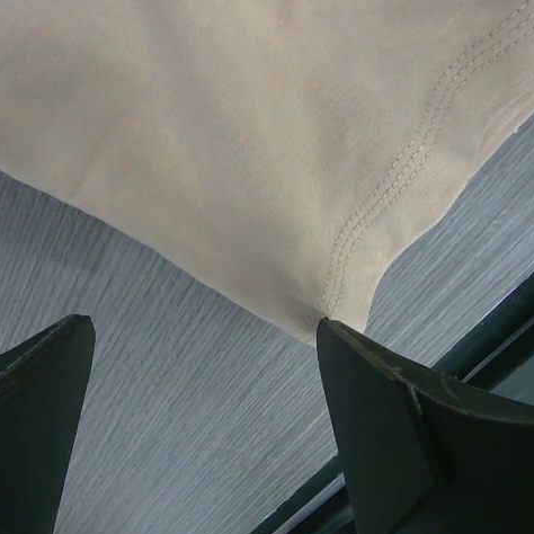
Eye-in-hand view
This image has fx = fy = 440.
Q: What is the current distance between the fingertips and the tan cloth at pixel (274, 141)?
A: About 6.5 centimeters.
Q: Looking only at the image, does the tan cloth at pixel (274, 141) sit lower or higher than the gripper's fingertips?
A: Higher.
